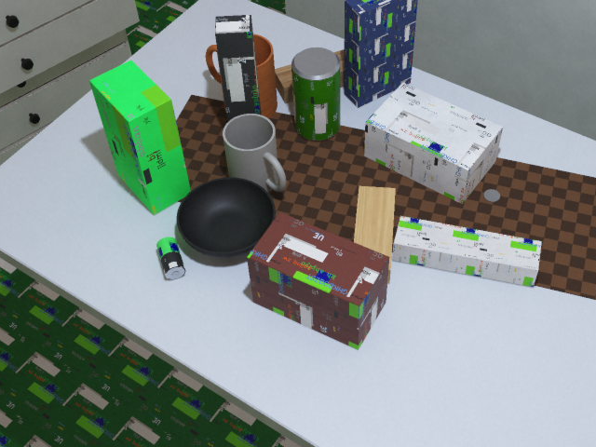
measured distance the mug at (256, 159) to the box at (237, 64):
12.7 cm
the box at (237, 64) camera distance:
109.3 cm
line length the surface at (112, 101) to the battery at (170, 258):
20.5 cm
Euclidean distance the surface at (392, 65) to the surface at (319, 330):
43.5 cm
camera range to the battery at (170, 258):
105.1 cm
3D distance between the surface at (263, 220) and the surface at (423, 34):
61.4 cm
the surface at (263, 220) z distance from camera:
110.0 cm
